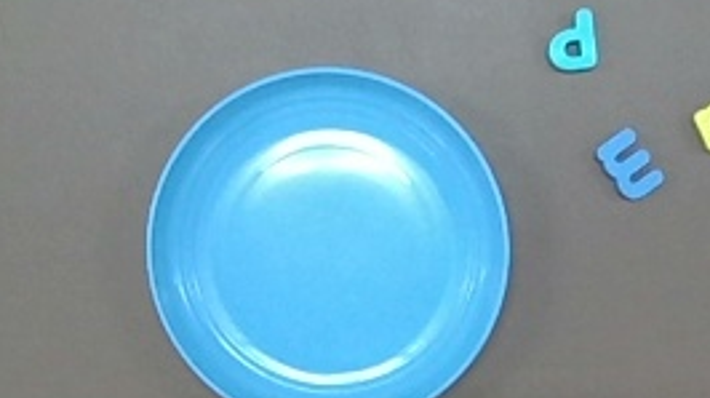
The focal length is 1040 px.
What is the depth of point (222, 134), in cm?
56.5
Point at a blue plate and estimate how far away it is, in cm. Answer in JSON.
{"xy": [329, 231], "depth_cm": 58.0}
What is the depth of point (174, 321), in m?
0.578
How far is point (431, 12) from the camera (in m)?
0.565
